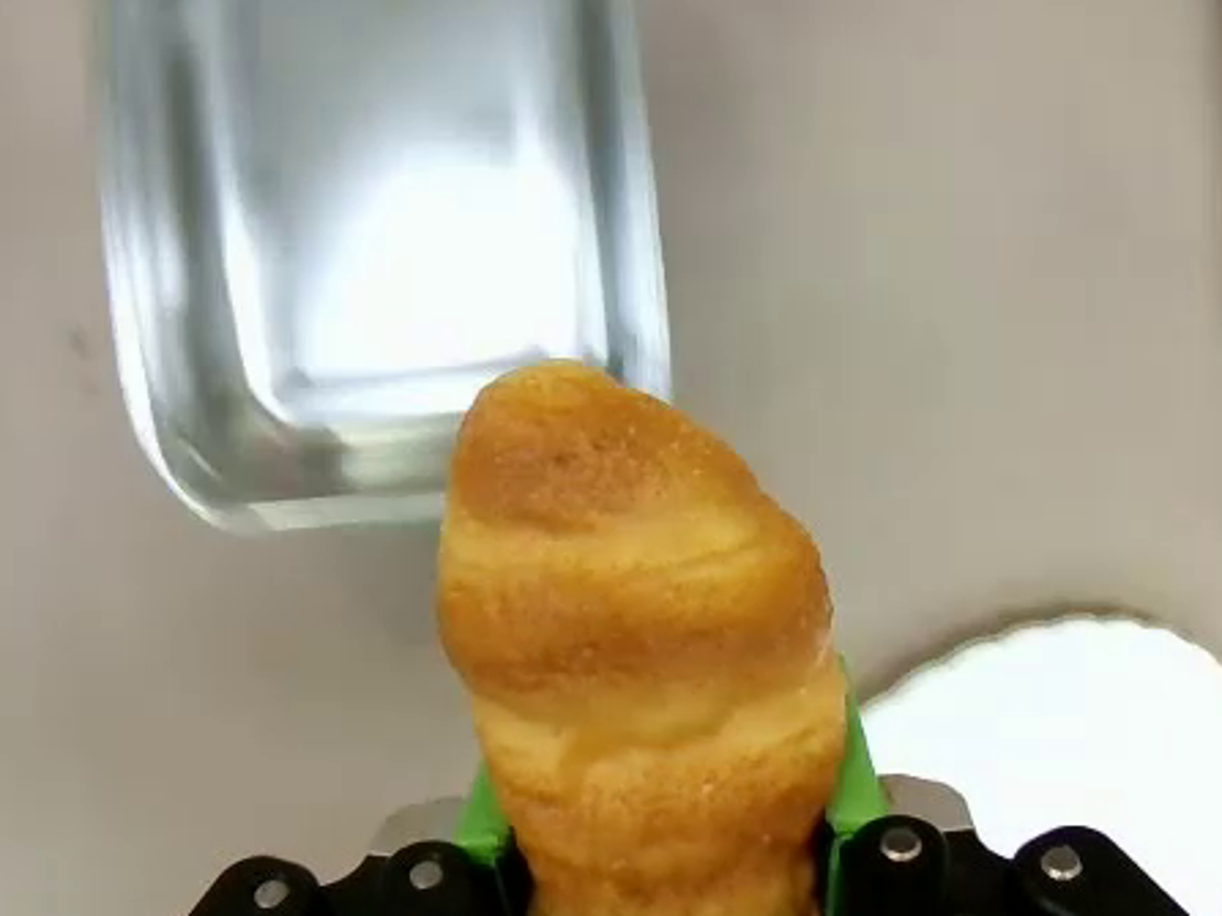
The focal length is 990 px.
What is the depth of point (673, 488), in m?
0.106
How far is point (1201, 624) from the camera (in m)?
0.320
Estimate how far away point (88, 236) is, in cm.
26.5
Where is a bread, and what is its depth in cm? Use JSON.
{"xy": [632, 597], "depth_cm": 10.2}
